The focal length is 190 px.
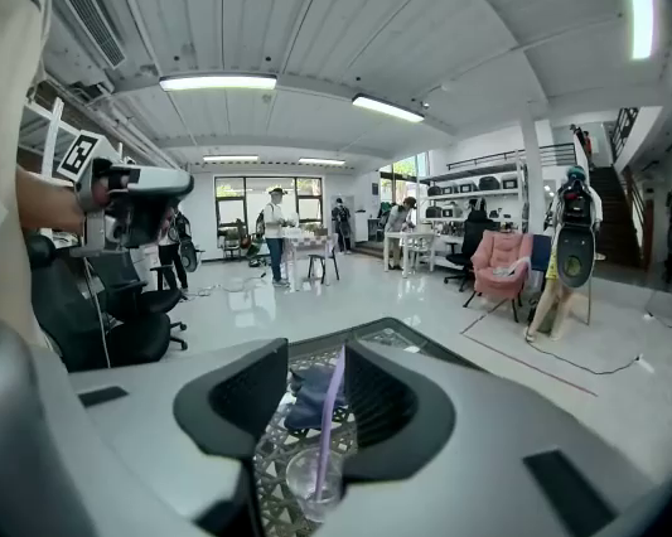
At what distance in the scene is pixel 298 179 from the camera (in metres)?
4.992

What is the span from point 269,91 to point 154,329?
299.0 cm

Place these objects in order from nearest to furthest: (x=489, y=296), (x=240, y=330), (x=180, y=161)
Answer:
(x=240, y=330) → (x=489, y=296) → (x=180, y=161)

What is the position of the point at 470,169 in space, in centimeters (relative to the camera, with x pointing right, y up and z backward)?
(227.7, 158.0, -257.4)

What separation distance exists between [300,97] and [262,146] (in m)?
1.614

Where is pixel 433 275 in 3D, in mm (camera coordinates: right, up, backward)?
(1774, -147, -3318)

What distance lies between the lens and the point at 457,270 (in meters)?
3.488

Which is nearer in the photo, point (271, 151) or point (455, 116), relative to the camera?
point (455, 116)

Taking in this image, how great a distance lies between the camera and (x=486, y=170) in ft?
8.168

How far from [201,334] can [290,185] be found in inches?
184.08

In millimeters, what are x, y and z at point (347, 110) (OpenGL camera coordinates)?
(231, 2578, -2517)

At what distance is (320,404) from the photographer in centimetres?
32.1

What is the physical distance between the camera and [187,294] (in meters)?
2.514

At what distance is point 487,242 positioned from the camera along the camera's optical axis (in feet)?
6.871

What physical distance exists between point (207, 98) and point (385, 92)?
256.2cm

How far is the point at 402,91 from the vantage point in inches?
77.79

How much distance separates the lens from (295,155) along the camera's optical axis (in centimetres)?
435.0

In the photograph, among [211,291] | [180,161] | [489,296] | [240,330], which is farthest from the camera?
[180,161]

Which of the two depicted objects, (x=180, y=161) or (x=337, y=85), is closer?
(x=337, y=85)

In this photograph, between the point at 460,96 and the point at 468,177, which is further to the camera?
the point at 468,177

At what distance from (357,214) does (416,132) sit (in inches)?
107.85

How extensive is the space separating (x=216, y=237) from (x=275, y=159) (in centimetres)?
281.5

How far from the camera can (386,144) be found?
153.98 inches
